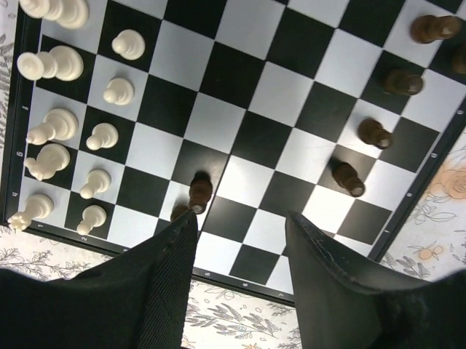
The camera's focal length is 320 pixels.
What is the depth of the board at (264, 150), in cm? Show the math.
Physical size ≈ 29.6 cm
Edge pixels: (6, 150), (447, 150)
Size in pixels = 447 − 6 = 441 px
Depth = focal length × physical size ÷ size in pixels = 320 × 29.6 ÷ 441 = 21.5 cm
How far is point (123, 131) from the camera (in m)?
0.20
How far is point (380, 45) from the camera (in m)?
0.19
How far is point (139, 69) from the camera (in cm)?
18.8
